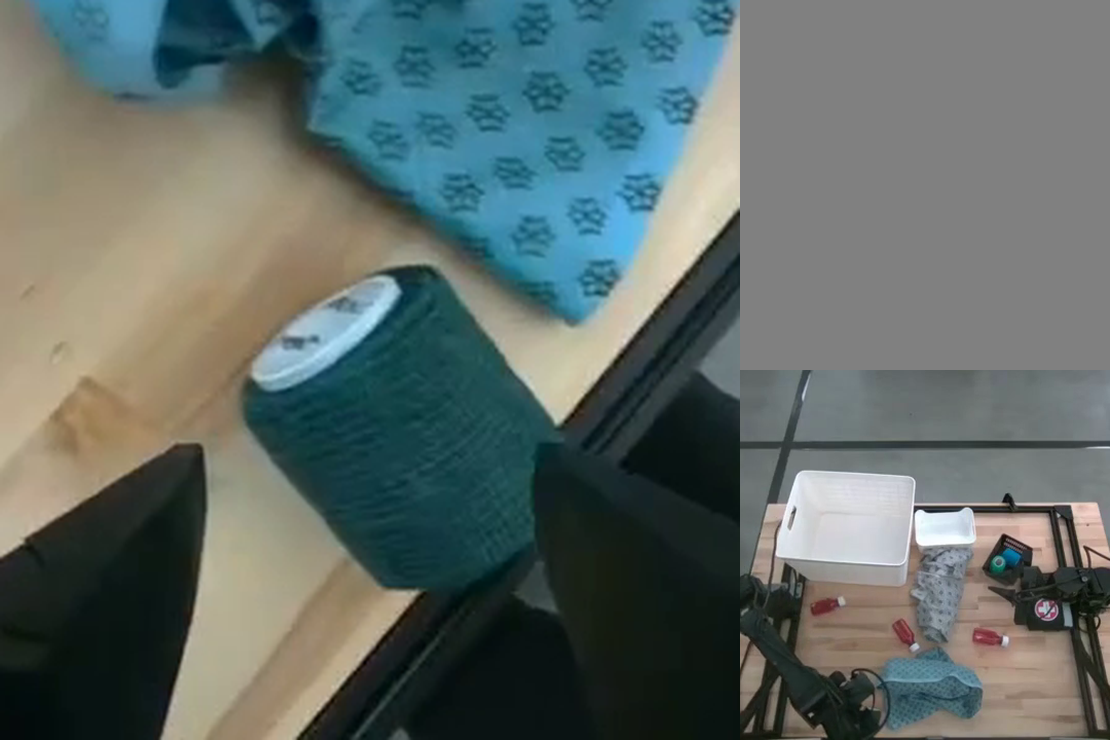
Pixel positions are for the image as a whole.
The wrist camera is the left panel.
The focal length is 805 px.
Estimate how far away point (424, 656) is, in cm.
20.3
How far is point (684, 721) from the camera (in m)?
0.073
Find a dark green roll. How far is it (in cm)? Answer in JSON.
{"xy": [402, 424], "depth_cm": 14.3}
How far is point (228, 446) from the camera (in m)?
0.179
